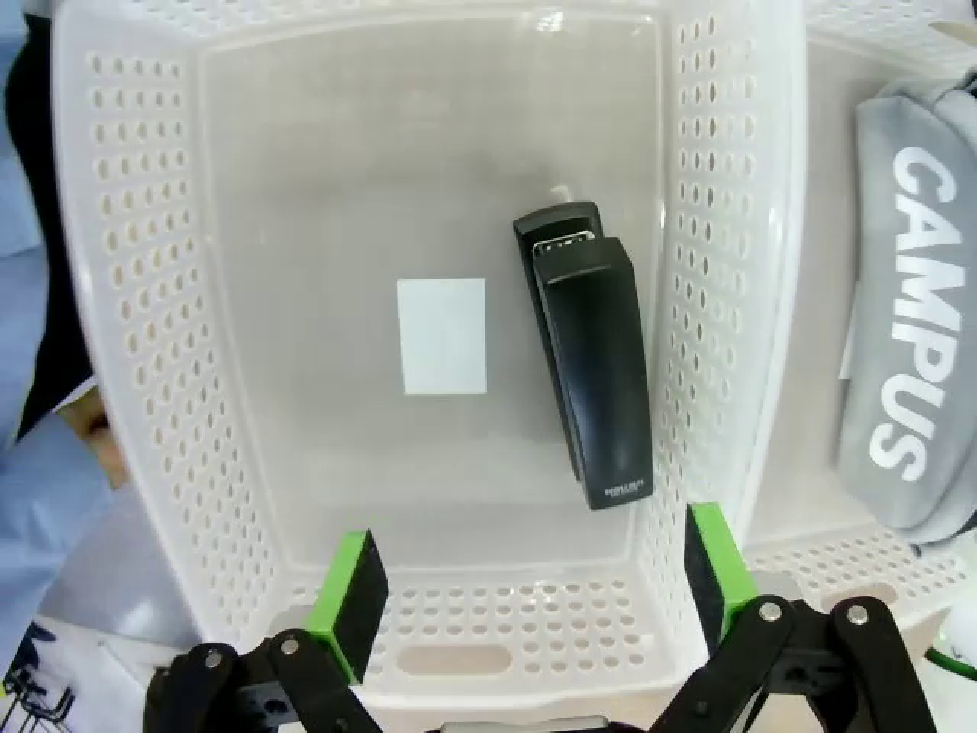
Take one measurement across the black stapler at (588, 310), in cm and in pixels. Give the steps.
True size ≈ 11.9 cm
Edges: (562, 205), (635, 500)
Size in pixels = √((635 − 562)² + (500 − 205)²) = 304 px
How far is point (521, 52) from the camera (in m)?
0.180
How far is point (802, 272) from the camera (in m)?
0.218
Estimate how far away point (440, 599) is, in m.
0.263
